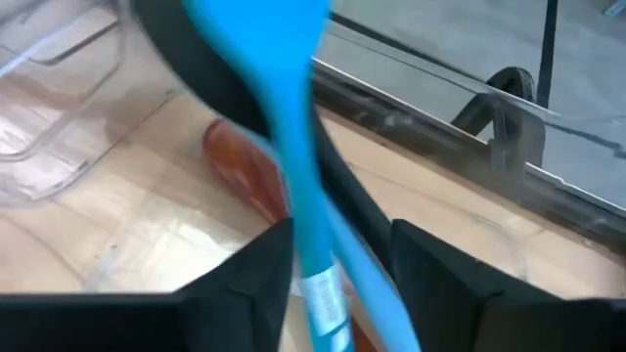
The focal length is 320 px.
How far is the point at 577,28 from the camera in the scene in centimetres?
206.7

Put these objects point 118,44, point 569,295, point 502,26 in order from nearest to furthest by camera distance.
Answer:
point 569,295 < point 118,44 < point 502,26

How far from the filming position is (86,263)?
0.157m

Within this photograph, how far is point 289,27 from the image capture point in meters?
0.089

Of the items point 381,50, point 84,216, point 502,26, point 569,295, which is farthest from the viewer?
point 502,26

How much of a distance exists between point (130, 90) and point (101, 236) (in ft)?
0.336

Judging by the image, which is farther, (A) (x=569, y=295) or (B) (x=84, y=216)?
(A) (x=569, y=295)

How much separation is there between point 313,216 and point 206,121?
0.142m

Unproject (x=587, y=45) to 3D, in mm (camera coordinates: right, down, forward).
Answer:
(1728, -831, 1993)

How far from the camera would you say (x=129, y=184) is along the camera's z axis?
0.595 feet

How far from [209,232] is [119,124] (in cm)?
9.4

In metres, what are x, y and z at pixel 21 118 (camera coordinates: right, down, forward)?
(-0.175, -0.035, 0.189)

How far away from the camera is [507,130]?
0.710 ft

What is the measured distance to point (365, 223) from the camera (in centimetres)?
10.8

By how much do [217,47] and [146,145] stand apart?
0.432 feet

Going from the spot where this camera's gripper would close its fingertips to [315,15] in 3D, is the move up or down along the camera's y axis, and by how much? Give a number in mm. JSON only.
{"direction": "up", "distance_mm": 65}

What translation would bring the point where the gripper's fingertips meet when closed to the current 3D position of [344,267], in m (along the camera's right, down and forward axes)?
(0.001, 0.013, 0.003)

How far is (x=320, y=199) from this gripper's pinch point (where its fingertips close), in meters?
0.016

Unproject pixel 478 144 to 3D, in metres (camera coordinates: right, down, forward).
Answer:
(0.114, -0.023, 0.217)

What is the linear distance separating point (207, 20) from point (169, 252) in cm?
12.6

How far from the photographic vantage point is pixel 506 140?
21.4 cm

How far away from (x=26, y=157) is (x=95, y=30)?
4.33 inches

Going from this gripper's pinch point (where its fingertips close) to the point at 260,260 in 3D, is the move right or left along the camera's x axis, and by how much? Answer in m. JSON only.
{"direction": "left", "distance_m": 0.023}

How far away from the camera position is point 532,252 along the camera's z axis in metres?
0.202

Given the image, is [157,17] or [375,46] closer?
[157,17]

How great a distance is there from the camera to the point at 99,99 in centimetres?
20.5

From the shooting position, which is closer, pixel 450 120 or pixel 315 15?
pixel 315 15
